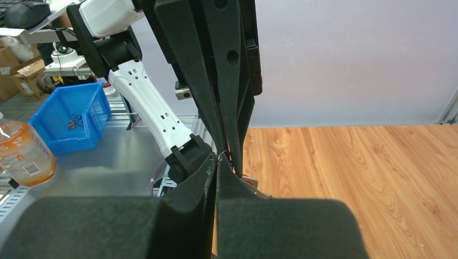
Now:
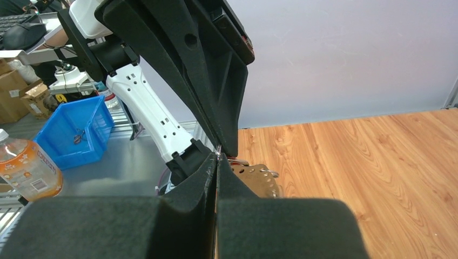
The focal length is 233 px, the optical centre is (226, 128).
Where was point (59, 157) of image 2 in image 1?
[53, 142]
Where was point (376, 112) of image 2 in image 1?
[372, 122]
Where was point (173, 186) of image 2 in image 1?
[170, 181]
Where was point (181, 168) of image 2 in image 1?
[180, 162]
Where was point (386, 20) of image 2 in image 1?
[392, 32]
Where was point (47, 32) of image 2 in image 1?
[51, 13]
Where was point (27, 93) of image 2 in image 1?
[19, 71]
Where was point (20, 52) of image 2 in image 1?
[22, 31]
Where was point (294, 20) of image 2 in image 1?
[302, 24]
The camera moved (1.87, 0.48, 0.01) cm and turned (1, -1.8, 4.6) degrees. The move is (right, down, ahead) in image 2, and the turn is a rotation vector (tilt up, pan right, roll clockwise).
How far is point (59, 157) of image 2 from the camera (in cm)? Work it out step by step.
In image 1: (53, 142)
Lens distortion: small
With the camera's turn undone = (53, 142) rotated by (-1, 1.8, -4.6) degrees = (66, 159)
Parallax in x = 66 - 59 = 7 px, too small to triangulate
Depth by eye ≈ 66.1 cm
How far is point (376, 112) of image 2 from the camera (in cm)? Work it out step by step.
In image 1: (372, 122)
Lens distortion: small
With the camera's turn undone = (372, 122) rotated by (-1, 1.8, -4.6) degrees = (381, 114)
Parallax in x = 381 - 376 = 5 px, too small to triangulate
Depth by eye ≈ 74.6 cm
